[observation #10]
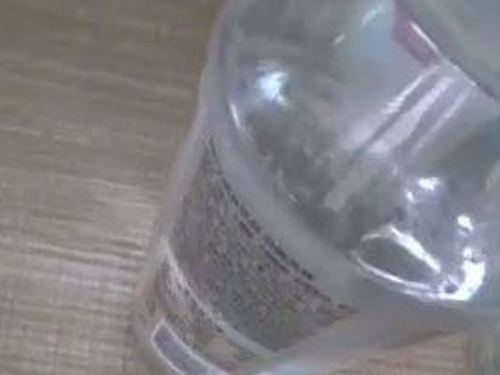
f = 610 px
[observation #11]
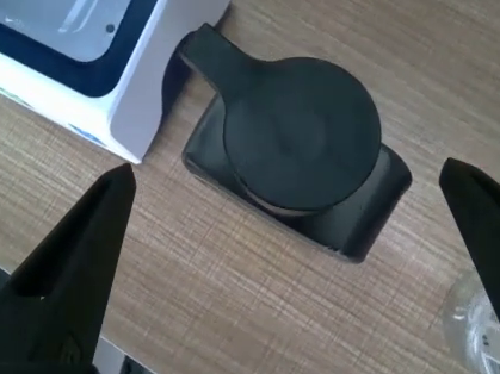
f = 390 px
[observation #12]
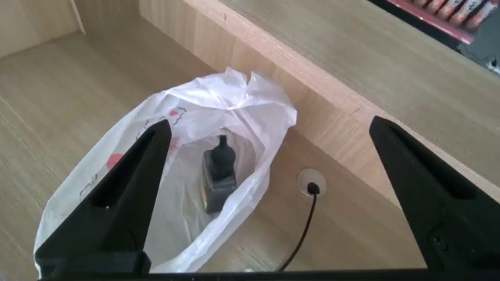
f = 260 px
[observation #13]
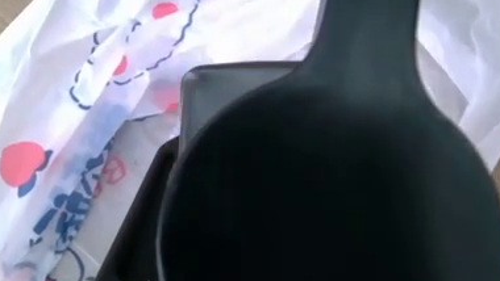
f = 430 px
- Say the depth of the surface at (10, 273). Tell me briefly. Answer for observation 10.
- The depth at the surface at (10, 273) is 202 millimeters.
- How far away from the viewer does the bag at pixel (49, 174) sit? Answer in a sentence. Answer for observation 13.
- Along the camera's viewing axis, the bag at pixel (49, 174) is 228 millimeters out.
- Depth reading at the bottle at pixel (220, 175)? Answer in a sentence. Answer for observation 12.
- Measured from the camera, the bottle at pixel (220, 175) is 321 millimeters away.
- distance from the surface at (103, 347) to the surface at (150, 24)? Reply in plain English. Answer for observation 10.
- Straight-line distance, the surface at (103, 347) to the surface at (150, 24): 132 millimeters.
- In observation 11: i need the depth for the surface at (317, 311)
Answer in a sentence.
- Along the camera's viewing axis, the surface at (317, 311) is 202 millimeters out.
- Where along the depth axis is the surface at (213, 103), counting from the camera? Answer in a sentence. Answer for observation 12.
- Along the camera's viewing axis, the surface at (213, 103) is 357 millimeters out.
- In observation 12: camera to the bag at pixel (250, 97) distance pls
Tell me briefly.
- The depth of the bag at pixel (250, 97) is 332 millimeters.
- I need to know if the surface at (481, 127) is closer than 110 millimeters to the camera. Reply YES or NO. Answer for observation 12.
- NO
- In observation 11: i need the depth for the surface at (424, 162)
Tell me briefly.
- The surface at (424, 162) is at a depth of 206 millimeters.
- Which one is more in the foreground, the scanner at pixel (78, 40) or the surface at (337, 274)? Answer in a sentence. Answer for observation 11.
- Out of the scanner at pixel (78, 40) and the surface at (337, 274), closest to the camera is the scanner at pixel (78, 40).
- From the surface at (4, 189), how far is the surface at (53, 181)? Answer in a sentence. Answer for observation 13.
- The surface at (4, 189) and the surface at (53, 181) sit about 25 millimeters from each other.
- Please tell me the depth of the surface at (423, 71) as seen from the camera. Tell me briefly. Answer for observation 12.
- The depth of the surface at (423, 71) is 283 millimeters.
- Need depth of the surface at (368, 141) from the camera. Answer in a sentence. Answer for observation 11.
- The distance between the lens and the surface at (368, 141) is 77 millimeters.
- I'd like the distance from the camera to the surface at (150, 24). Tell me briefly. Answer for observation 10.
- The depth at the surface at (150, 24) is 254 millimeters.
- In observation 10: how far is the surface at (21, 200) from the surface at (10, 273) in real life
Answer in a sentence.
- Taking depth into account, the surface at (10, 273) and the surface at (21, 200) are 27 millimeters apart.
